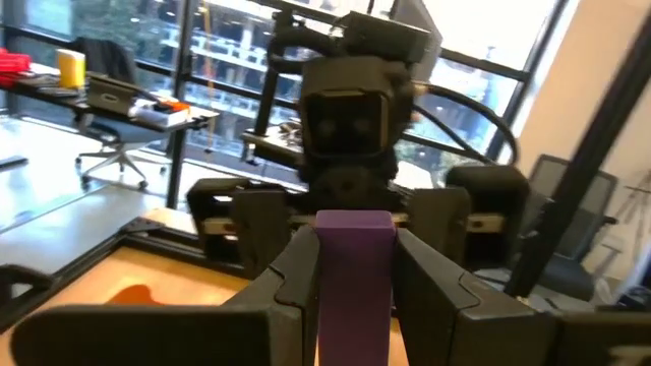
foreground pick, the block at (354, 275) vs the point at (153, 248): The block at (354, 275)
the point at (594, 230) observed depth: 2027 mm
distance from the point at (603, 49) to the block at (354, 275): 3555 mm
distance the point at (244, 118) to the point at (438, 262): 3436 mm
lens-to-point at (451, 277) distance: 70 mm
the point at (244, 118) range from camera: 3325 mm
